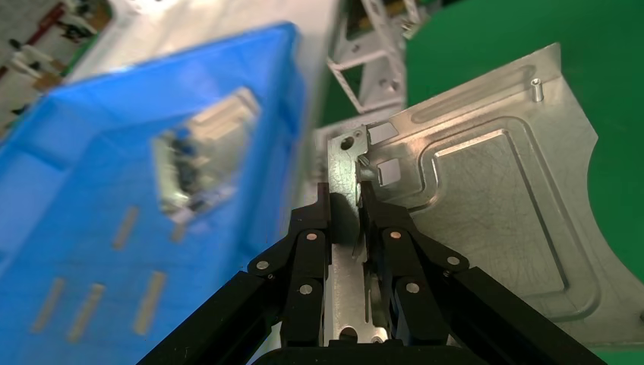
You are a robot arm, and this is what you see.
What's the z-distance of the point at (x=187, y=35) from the camera (inches)?
Answer:
Relative to the camera, the point at (x=187, y=35) sits at a depth of 22.2 in.
distance from camera to the point at (x=154, y=47) (inches)?
Answer:
Seen from the camera, the point at (x=154, y=47) lies at a depth of 22.9 in.
Estimate depth: the point at (x=477, y=15). In inches, please.
Answer:
The point at (x=477, y=15) appears at a camera distance of 26.4 in.
Can you tell how much farther the camera is from the point at (x=175, y=35) than from the point at (x=320, y=35) (inches)?
Answer:
The point at (x=175, y=35) sits deeper in the scene than the point at (x=320, y=35), by 7.7 in.
Say which is nearer to the lens: the point at (x=593, y=198) or the point at (x=397, y=64).
Answer:
Depth-wise, of the point at (x=593, y=198) and the point at (x=397, y=64), the nearer is the point at (x=593, y=198).
